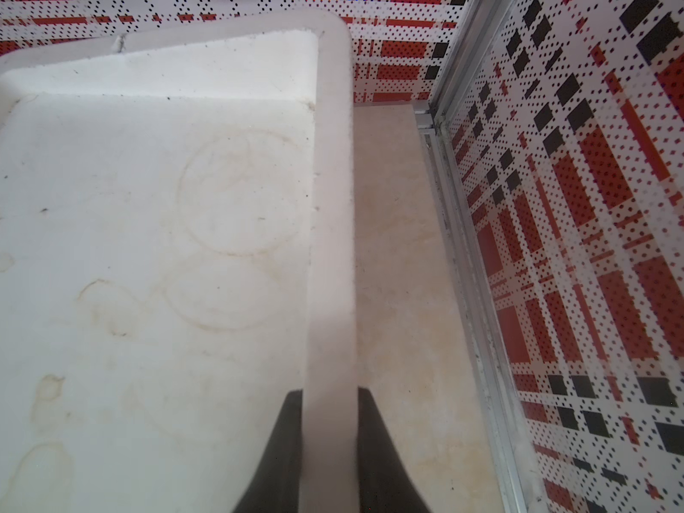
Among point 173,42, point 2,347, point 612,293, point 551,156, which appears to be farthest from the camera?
point 551,156

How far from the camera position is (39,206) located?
0.131m

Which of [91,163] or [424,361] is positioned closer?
[91,163]

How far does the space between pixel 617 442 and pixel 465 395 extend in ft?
0.426

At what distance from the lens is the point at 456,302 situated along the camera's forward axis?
398 mm

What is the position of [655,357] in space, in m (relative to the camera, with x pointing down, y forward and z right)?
(0.076, 0.254, 0.254)

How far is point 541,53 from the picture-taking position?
33.5 cm

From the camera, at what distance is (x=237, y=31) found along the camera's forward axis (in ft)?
0.441

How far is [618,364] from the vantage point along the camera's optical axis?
281 millimetres

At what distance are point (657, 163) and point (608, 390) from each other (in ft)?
0.631

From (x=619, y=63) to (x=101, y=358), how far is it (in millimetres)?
411

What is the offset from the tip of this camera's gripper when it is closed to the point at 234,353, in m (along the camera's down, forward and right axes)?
(-0.014, 0.016, -0.036)

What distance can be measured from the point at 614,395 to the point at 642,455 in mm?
44

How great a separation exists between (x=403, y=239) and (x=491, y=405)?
0.745 ft

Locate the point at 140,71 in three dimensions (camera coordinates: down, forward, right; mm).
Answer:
(-92, 144, -108)

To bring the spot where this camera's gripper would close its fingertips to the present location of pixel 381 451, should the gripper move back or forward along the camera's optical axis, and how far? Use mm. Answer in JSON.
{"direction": "back", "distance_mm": 27}

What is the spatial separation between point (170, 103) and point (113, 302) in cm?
10.4

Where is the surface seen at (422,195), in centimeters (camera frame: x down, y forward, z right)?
(-8.8, 44.8, 12.1)

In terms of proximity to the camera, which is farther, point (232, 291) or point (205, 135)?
point (205, 135)

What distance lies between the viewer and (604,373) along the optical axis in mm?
295

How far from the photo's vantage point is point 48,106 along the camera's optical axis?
15.2 cm

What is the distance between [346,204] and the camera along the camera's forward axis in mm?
103

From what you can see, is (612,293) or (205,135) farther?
(612,293)

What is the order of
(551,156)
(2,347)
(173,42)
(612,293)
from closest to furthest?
(2,347) < (173,42) < (612,293) < (551,156)

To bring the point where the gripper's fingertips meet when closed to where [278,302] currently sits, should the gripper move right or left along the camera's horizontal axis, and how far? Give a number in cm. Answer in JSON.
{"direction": "left", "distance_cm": 2.0}

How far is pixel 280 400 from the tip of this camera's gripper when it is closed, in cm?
2.0

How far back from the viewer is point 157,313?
0.376 feet
